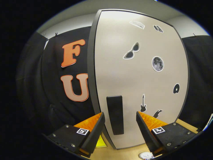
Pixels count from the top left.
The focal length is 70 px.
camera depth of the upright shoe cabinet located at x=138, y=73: 5.8 in
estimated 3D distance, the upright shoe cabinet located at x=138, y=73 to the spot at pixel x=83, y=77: 22.4 in
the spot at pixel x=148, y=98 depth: 6.2 in
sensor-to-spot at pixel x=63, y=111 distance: 28.9 in
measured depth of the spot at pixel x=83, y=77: 25.2 in
